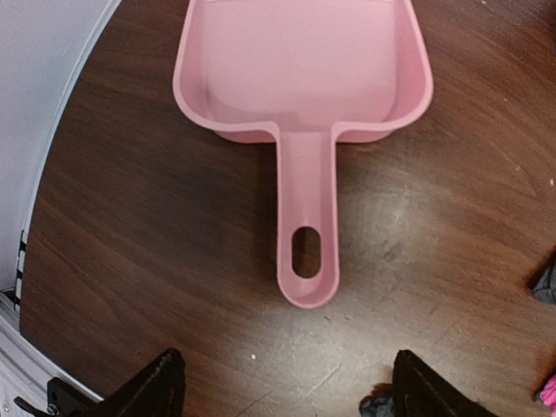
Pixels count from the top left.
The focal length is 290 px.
1. Need depth of the spot at pixel [377, 260] from the camera. In inches, please.
The spot at pixel [377, 260] sits about 6.4 in away.
2. Range to the pink dustpan at [304, 96]? In inches, please.
The pink dustpan at [304, 96] sits about 6.4 in away.
3. depth from camera for the spot at pixel [248, 346]
In inches, please.
Roughly 6.6 in from the viewpoint.
4. depth from camera for the spot at pixel [341, 281]
In inches, please.
About 6.4 in from the camera.
5. If I'm looking through this camera, how far away is the spot at pixel [445, 199]? In inches, please.
Looks like 6.3 in.
6. In three-dimensional space, how far apart are the pink dustpan at [304, 96] and the spot at pixel [182, 264]? In inches, please.
Just about 4.9 in.
